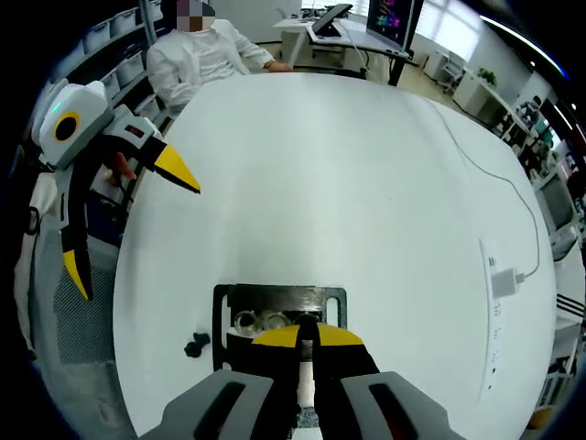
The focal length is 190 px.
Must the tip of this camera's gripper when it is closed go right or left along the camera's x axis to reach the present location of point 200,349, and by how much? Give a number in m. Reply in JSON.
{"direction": "left", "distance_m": 0.114}

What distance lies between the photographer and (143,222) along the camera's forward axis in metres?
0.21

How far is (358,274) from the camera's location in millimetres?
200

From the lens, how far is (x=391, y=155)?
269 millimetres

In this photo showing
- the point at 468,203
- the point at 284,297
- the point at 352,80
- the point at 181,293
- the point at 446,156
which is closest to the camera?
the point at 284,297

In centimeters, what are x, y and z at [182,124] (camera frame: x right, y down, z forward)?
(-24.3, -21.9, 28.9)

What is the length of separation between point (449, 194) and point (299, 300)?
0.947ft

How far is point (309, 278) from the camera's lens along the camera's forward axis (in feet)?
0.65

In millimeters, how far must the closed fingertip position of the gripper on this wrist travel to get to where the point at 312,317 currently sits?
4

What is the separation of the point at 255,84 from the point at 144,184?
12.70 inches

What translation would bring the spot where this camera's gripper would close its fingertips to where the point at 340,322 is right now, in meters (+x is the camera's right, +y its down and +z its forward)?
(0.033, 0.026, 0.051)

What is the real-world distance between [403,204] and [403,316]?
0.472 feet

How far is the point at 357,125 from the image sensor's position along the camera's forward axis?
0.29 metres

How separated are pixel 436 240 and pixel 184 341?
337 millimetres

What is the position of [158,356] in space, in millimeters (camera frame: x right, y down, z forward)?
(-174, 148, 149)

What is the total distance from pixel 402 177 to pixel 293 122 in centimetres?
19.5

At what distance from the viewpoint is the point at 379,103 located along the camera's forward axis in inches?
13.07

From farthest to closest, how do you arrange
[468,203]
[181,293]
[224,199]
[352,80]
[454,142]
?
[352,80], [454,142], [468,203], [224,199], [181,293]

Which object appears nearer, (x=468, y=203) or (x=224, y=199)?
(x=224, y=199)

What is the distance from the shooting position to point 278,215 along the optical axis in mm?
221

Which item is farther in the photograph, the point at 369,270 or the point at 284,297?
the point at 369,270

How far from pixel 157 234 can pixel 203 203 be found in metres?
0.08

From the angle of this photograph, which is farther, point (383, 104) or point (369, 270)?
point (383, 104)

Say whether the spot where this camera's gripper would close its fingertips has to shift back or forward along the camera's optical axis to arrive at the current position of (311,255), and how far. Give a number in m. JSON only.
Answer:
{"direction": "forward", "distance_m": 0.081}

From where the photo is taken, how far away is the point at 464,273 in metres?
0.20

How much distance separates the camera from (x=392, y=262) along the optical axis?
0.21 meters

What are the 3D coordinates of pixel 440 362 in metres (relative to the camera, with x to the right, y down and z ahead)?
(0.176, 0.165, 0.159)
